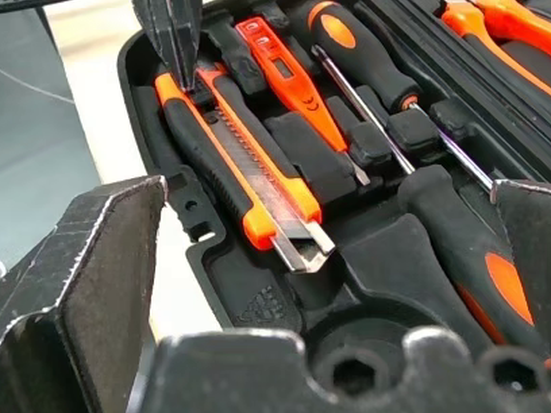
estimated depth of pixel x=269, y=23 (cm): 28
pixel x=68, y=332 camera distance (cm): 6
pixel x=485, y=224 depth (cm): 20
